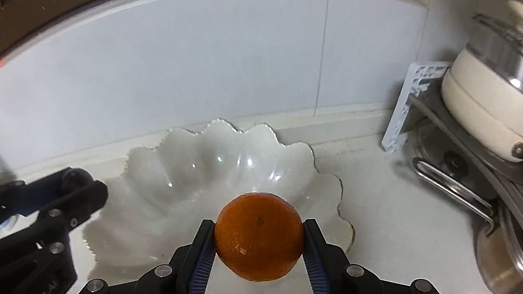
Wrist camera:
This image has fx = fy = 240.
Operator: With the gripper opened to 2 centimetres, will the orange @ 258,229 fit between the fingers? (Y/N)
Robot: N.
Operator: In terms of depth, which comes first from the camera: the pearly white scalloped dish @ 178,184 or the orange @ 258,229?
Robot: The orange.
